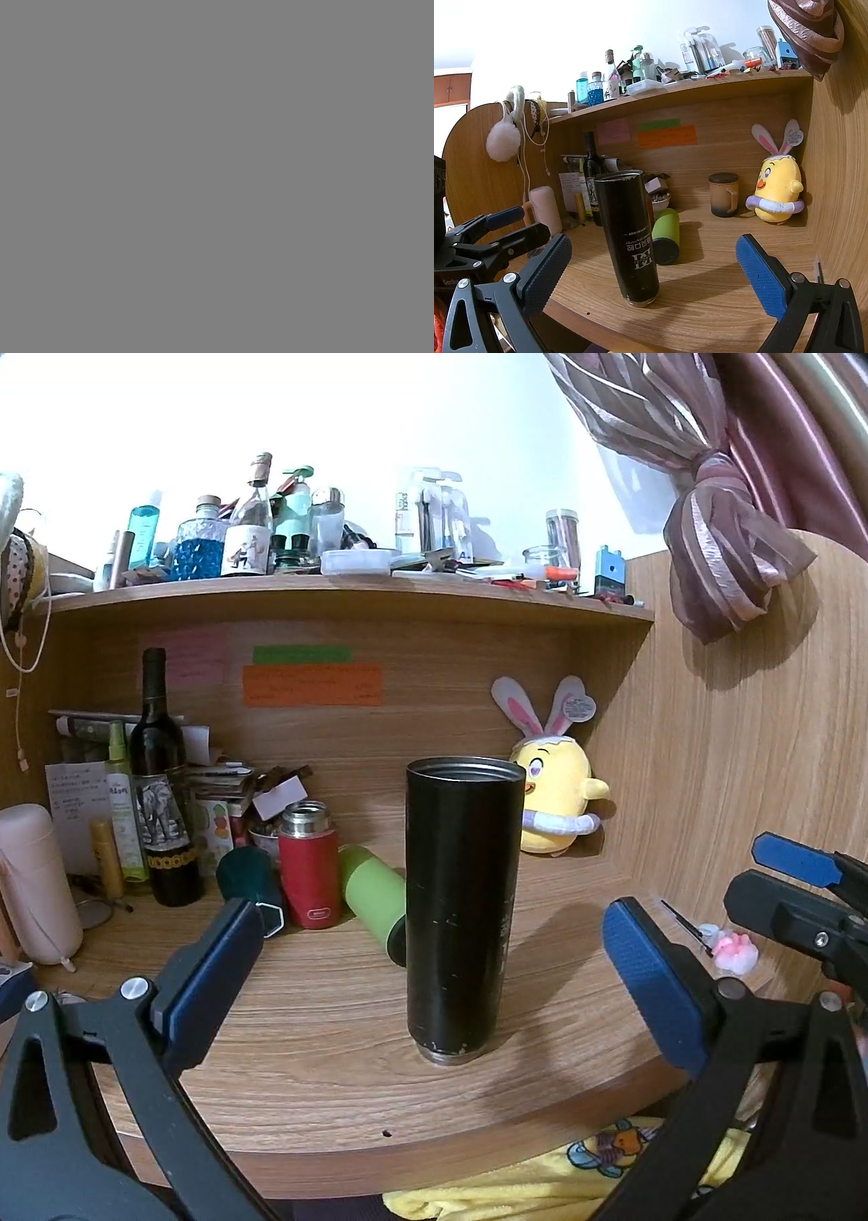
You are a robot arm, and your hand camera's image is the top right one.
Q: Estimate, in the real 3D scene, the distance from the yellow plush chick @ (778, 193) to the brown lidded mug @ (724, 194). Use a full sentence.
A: The yellow plush chick @ (778, 193) and the brown lidded mug @ (724, 194) are 6.3 inches apart.
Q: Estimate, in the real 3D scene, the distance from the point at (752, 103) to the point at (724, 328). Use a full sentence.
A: The point at (752, 103) and the point at (724, 328) are 22.5 inches apart.
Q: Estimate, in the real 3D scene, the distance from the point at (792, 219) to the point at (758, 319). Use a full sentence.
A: The point at (792, 219) and the point at (758, 319) are 14.0 inches apart.
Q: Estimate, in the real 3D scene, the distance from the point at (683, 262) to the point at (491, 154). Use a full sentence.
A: The point at (683, 262) and the point at (491, 154) are 22.6 inches apart.
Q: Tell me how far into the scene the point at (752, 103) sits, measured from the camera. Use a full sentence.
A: In this image, the depth of the point at (752, 103) is roughly 19.8 inches.
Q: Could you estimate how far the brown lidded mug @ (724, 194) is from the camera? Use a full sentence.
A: Seen from the camera, the brown lidded mug @ (724, 194) lies at a depth of 20.3 inches.
